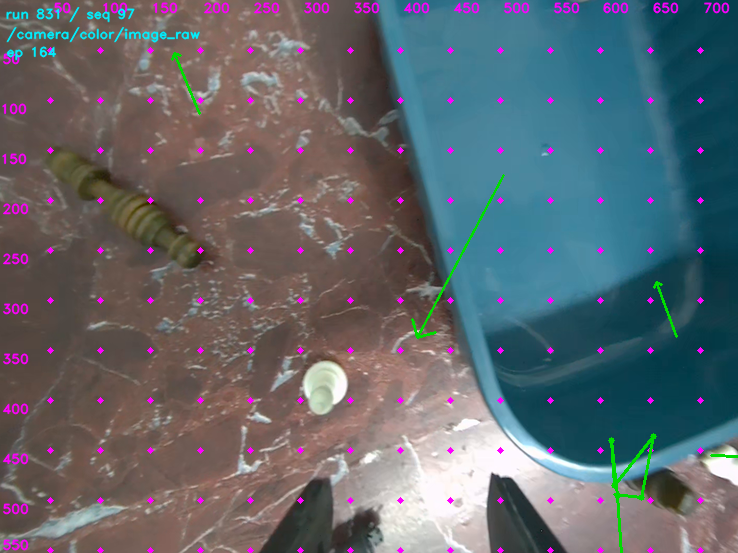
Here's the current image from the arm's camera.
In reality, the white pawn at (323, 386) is 2.0cm wide.
